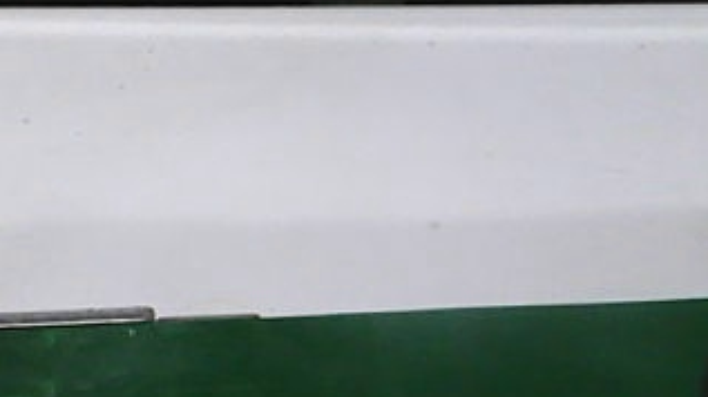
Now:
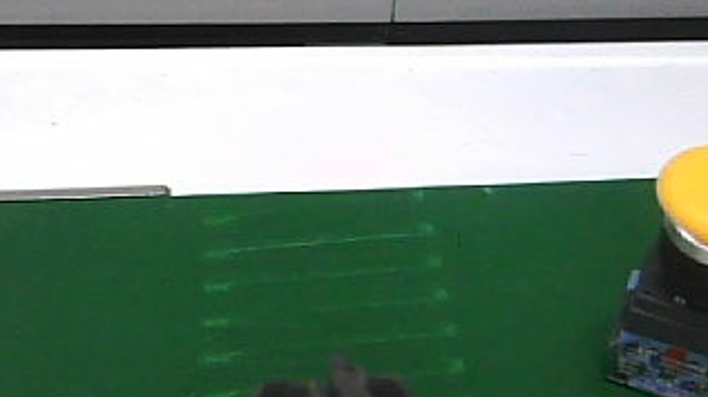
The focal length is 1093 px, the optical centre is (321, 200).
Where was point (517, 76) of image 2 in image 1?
[555, 56]
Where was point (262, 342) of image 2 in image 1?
out of view
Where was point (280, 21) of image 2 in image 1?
out of view
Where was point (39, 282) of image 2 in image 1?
out of view
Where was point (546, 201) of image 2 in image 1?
[582, 331]
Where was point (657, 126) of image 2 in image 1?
out of view
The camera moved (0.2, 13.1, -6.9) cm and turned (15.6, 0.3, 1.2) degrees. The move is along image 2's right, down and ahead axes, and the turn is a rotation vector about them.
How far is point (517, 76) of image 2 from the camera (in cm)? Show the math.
In image 1: (555, 56)
Lens distortion: small
Without the rotation = (555, 56) rotated by (-15.6, -0.3, -1.2) degrees = (549, 351)
Parallax in y = 351 - 76 = 275 px
Pixels from centre = 351 - 200 = 151 px
Depth = (focal length × move down - pixels from centre × move ahead) / parallax = (1093 × 13.1 - 151 × (-6.9)) / 275 = (14318.3 - (-1041.9)) / 275 = 15360.2 / 275 = 55.9 cm
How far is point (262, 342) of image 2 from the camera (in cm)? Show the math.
In image 1: out of view, so can't triangulate
Estimated depth ≈ 34.4 cm
